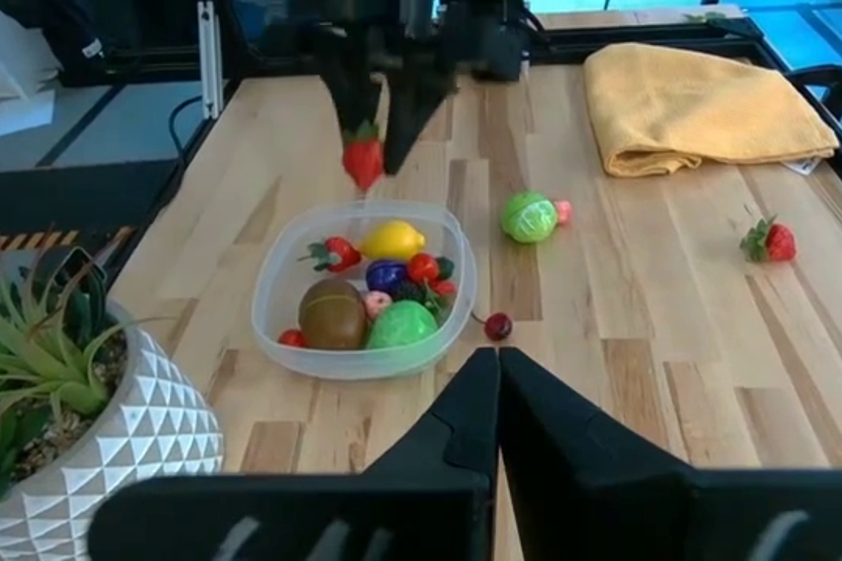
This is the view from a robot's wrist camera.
Which way the green ball moves to reach the folded yellow cloth at (x=705, y=100), left or right in the image: right.
The vertical direction in the picture that takes the green ball to the folded yellow cloth at (x=705, y=100) is up.
